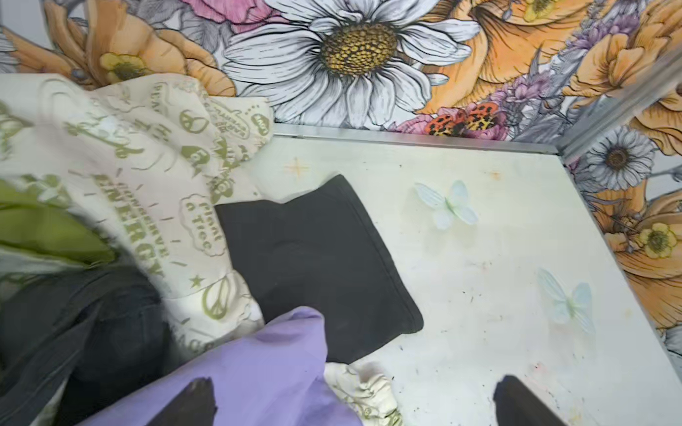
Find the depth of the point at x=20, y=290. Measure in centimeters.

I'd say 21.1 cm.

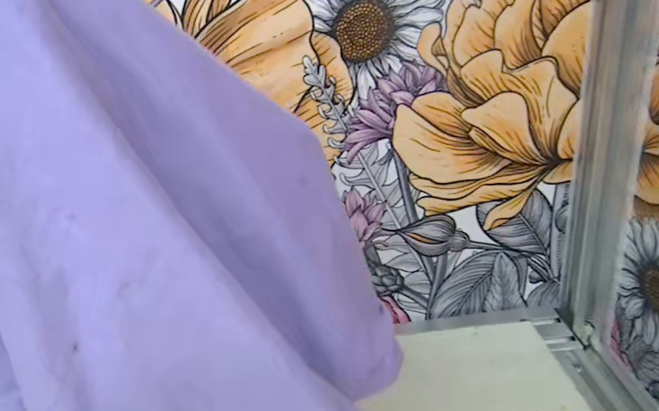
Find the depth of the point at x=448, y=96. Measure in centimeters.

I'd say 59.0 cm.

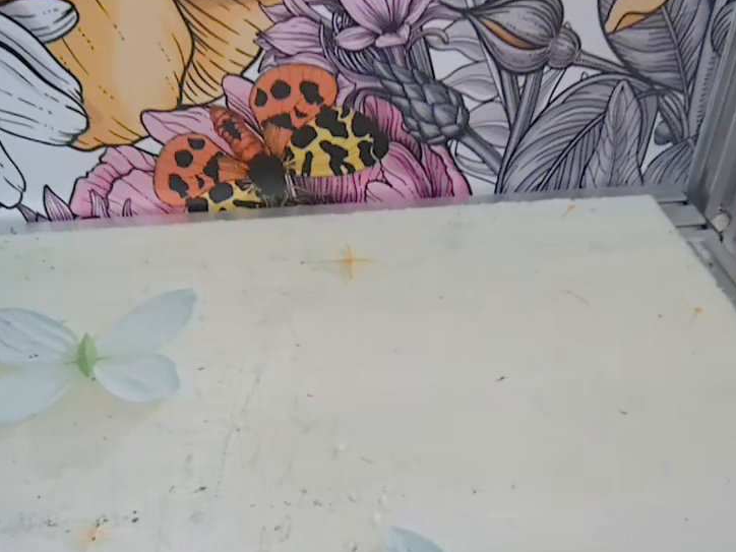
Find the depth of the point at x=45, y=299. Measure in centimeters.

I'd say 37.6 cm.

